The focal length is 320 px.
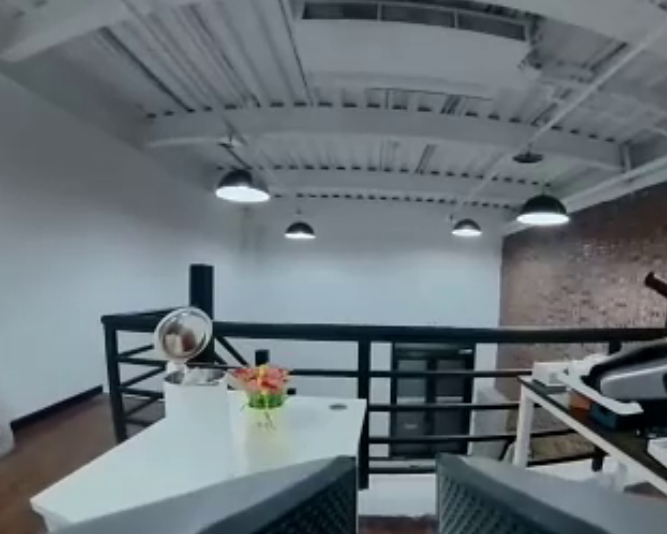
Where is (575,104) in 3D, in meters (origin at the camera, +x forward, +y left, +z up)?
(2.009, -1.867, 1.386)

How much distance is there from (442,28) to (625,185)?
322.3 cm

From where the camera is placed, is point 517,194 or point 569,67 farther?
point 517,194

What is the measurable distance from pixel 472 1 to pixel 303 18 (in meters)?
1.095

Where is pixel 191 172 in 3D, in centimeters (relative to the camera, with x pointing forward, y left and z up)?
(496.6, 222.3, 147.2)

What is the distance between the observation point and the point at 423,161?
186.29 inches

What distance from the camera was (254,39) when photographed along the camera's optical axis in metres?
2.418

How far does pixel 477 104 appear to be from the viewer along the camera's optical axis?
9.804 ft

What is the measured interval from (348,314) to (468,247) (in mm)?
2503

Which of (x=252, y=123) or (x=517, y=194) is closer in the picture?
(x=252, y=123)

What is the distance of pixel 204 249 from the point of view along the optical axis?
17.797 feet

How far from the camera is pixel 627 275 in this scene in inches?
113.88

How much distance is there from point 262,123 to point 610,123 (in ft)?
12.695

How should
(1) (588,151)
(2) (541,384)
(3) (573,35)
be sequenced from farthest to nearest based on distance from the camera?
(1) (588,151), (3) (573,35), (2) (541,384)

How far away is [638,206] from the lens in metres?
2.811

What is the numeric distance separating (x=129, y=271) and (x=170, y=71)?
2218 mm

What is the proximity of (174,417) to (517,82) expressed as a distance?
279.1cm

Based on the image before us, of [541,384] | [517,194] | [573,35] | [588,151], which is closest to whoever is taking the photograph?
[541,384]

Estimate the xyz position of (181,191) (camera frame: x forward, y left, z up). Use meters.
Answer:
(4.715, 2.263, 1.117)

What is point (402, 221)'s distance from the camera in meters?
5.718

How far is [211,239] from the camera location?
18.560ft

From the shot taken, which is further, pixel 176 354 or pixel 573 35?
pixel 573 35

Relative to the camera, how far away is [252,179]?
10.235 ft
